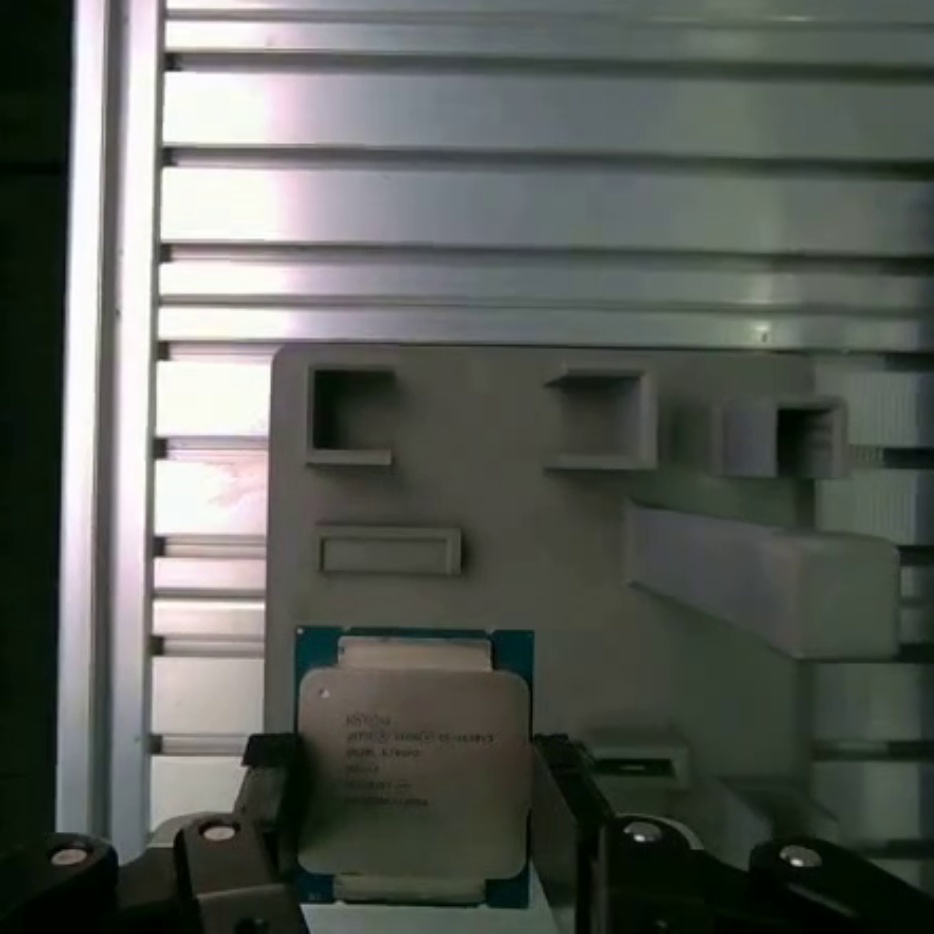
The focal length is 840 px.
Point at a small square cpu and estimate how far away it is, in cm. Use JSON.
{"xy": [411, 717], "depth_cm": 15.2}
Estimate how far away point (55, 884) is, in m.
0.097
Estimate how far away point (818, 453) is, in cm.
30.3
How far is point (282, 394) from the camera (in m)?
0.335
